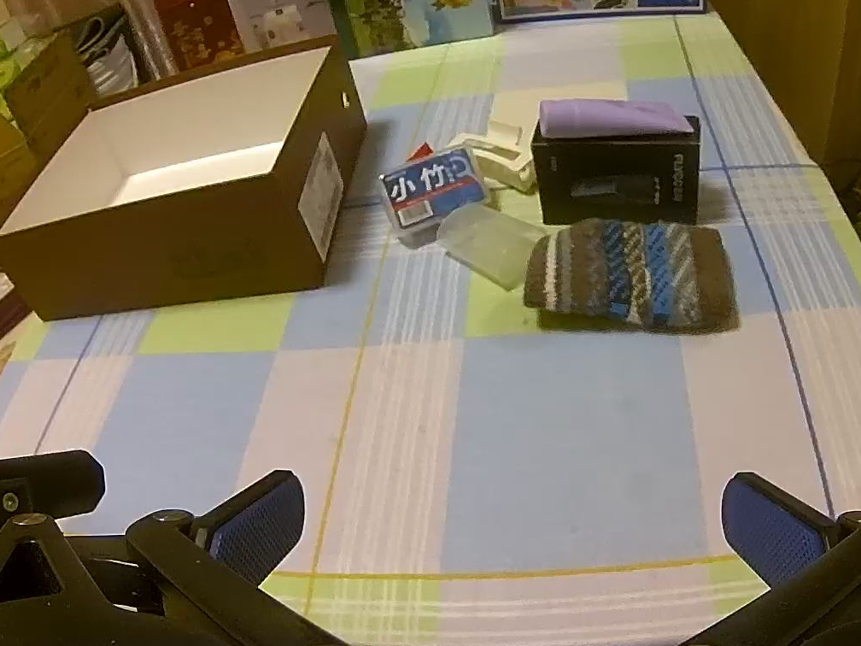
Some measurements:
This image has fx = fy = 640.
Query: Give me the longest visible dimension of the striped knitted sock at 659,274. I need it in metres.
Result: roughly 0.143 metres
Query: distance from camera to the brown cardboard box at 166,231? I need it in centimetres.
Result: roughly 45.9 centimetres
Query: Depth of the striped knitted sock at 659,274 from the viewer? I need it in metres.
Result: roughly 0.434 metres
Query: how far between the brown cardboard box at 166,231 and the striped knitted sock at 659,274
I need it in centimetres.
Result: roughly 38.4 centimetres
